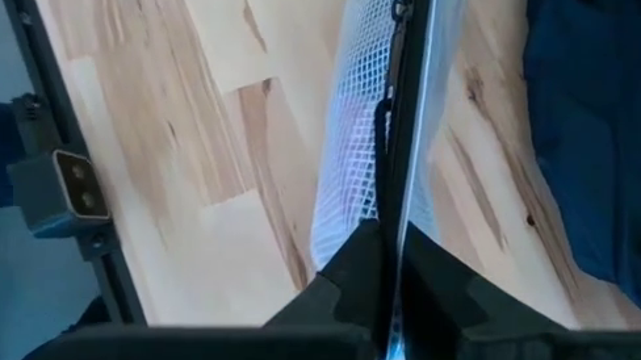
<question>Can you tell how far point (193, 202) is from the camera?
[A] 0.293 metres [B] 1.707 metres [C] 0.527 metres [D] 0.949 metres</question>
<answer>A</answer>
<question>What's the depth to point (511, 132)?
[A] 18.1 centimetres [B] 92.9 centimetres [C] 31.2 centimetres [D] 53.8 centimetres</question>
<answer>C</answer>
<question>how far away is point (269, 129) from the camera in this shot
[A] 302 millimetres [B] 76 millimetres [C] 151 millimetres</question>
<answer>A</answer>
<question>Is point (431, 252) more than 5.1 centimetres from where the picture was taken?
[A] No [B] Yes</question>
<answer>B</answer>
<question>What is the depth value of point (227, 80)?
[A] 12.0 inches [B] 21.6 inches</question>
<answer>A</answer>
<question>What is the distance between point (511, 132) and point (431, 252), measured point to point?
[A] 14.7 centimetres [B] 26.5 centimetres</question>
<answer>B</answer>
